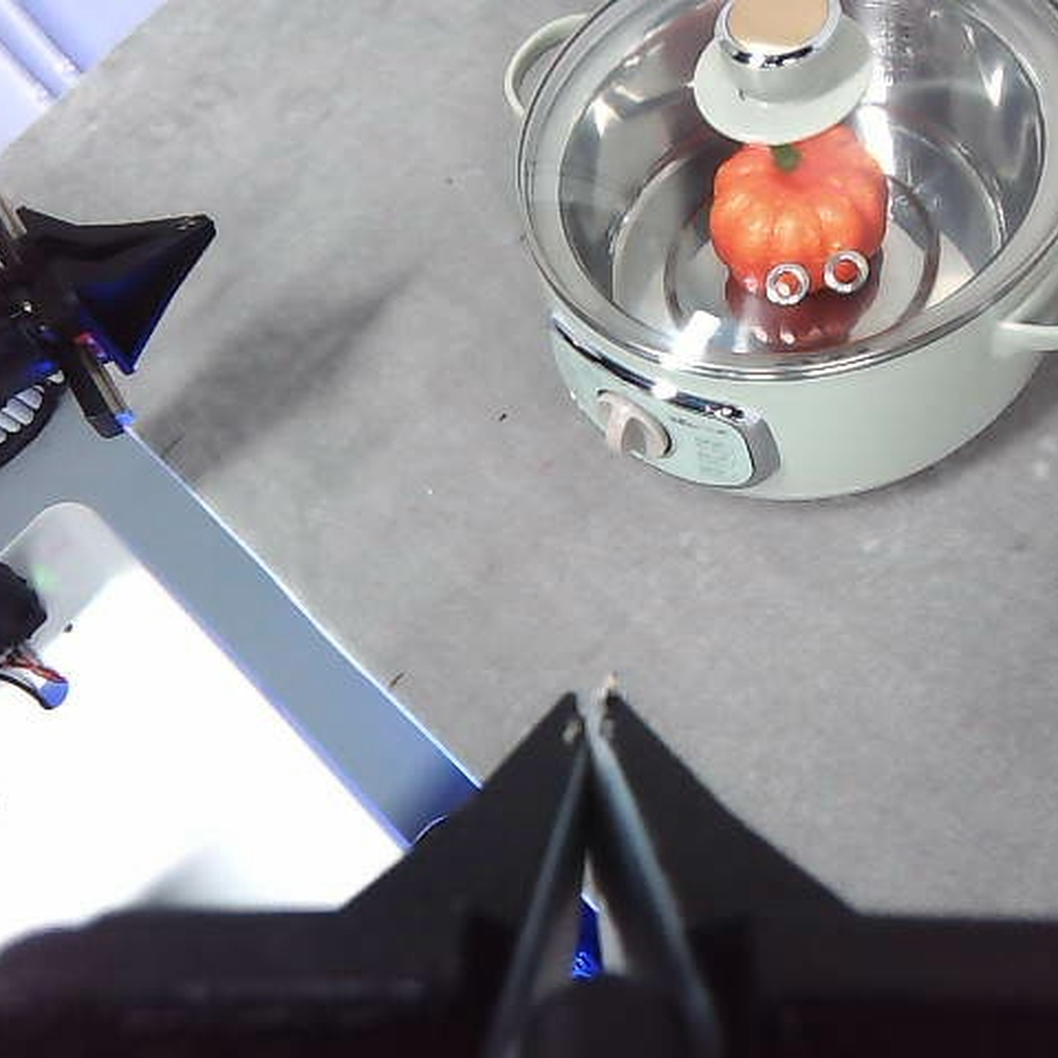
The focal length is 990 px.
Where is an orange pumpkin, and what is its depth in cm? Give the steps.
Pixel: (801, 203)
Edges: (713, 236), (887, 197)
Span in the image = √((887 - 713)² + (236 - 197)²) = 178 px
Real span ≈ 7.9 cm
Depth = focal length × real span / span in the image = 990 × 7.9 / 178 = 43.9 cm
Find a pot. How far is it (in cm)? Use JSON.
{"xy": [834, 395], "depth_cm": 38.9}
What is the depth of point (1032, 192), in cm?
40.4
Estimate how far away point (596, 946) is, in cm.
35.7
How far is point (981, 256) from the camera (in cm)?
48.7
